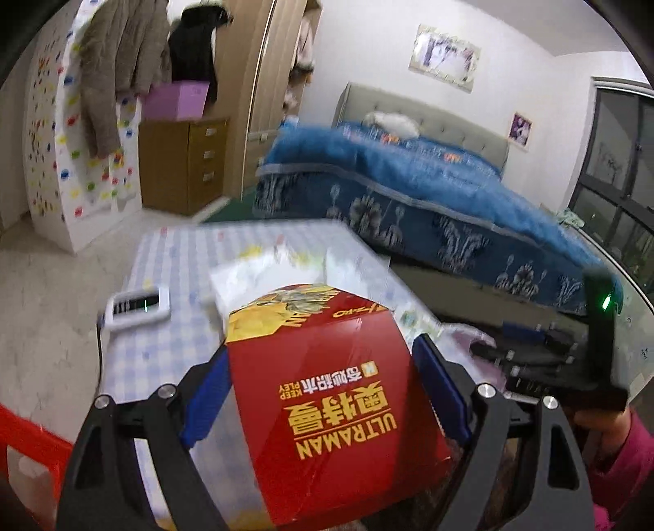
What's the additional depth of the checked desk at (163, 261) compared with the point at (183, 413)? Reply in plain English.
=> Approximately 11.3 in.
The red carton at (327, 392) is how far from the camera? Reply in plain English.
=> That's 3.8 in.
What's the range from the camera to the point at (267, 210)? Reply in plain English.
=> About 27.6 in from the camera.
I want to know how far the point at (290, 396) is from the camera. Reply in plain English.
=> Close to 3.7 in.
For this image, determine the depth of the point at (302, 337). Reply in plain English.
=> It's about 4.3 in away.
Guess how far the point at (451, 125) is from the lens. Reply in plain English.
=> Estimated at 79.0 in.
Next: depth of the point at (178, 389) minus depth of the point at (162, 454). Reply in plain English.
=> By about 1.1 in.
